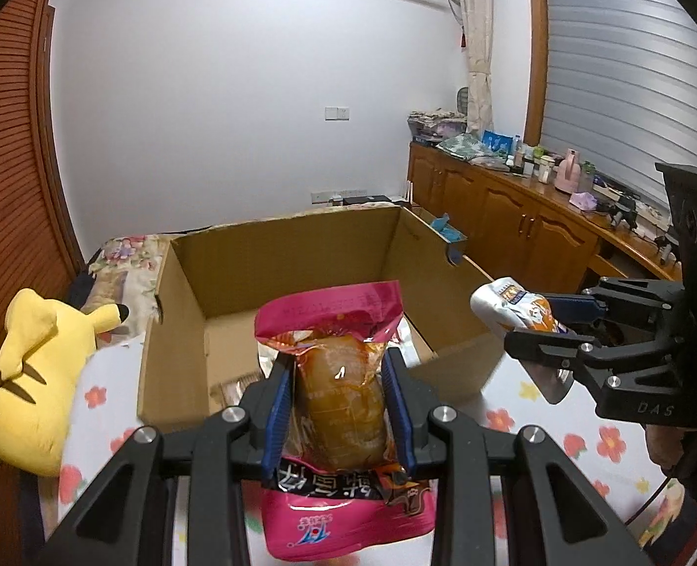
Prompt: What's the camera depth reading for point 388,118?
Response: 1.91 metres

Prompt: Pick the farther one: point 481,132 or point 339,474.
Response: point 481,132

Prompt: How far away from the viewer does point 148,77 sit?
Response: 1.18 metres

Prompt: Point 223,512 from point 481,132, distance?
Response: 2.18 metres

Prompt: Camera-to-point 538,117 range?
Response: 1.40 metres

